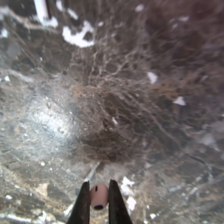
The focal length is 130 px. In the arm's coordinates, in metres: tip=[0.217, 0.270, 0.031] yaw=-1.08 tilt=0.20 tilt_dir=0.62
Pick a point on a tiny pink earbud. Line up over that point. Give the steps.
Tiny pink earbud: at (98, 197)
Going straight down, the gripper lands at: (96, 187)
Error right in the image ≈ 0.002 m
Error up in the image ≈ 0.004 m
Image right, in the arm's axes = (cos(yaw), sin(yaw)) = (cos(-1.08), sin(-1.08)) = (0.471, -0.882)
Image up, in the arm's axes = (-sin(yaw), cos(yaw)) = (0.882, 0.471)
Move = error right × image right + error up × image up = 0.002 × (0.471, -0.882) + 0.004 × (0.882, 0.471) = (0.004, 0.000) m
Target = tip + move = (0.217, 0.270) + (0.004, 0.000) = (0.221, 0.270) m
Length of the move = √(0.004² + 0.000²) = 0.004 m
Lined up already (within 0.02 m)? 0.004 < 0.02, so yes
